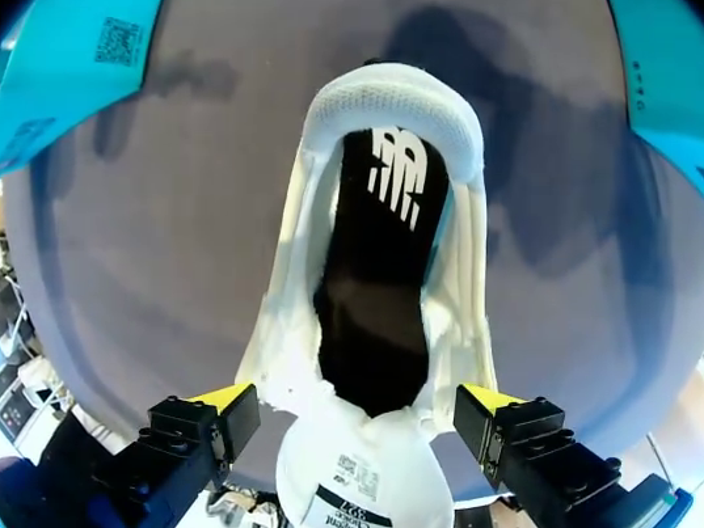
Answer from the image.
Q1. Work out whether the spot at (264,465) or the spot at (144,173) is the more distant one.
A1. The spot at (264,465)

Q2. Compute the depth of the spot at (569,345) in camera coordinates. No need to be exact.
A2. 206 millimetres

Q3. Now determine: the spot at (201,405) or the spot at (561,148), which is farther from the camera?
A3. The spot at (561,148)

